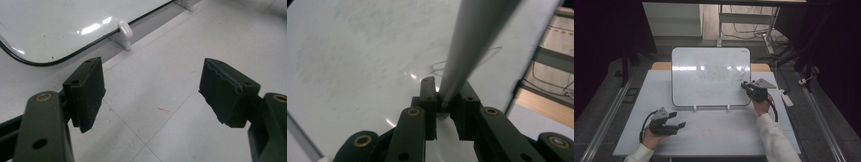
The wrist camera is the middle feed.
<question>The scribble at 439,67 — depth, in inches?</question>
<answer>5.4 in</answer>
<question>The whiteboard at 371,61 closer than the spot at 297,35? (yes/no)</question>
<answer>Yes</answer>
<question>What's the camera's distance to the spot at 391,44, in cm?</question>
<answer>16.5 cm</answer>
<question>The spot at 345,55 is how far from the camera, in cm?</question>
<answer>18.2 cm</answer>
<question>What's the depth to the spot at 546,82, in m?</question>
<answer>1.537 m</answer>
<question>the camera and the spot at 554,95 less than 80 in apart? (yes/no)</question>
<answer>Yes</answer>
